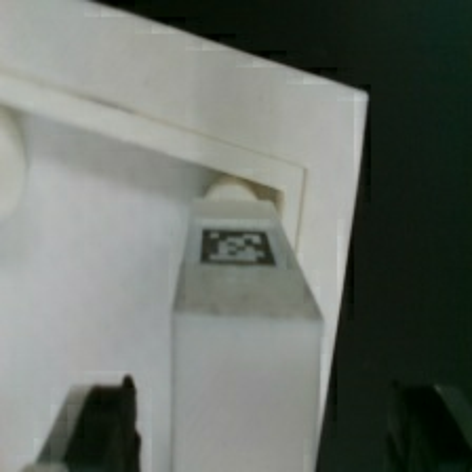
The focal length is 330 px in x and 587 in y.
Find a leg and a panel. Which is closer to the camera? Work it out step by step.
Leg: at (243, 317), depth: about 6.7 cm
Panel: at (85, 274), depth: about 16.3 cm
Depths: 6.7 < 16.3
Closer: leg
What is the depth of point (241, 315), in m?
0.067
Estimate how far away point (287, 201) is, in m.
0.133
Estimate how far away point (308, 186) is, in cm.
13.2
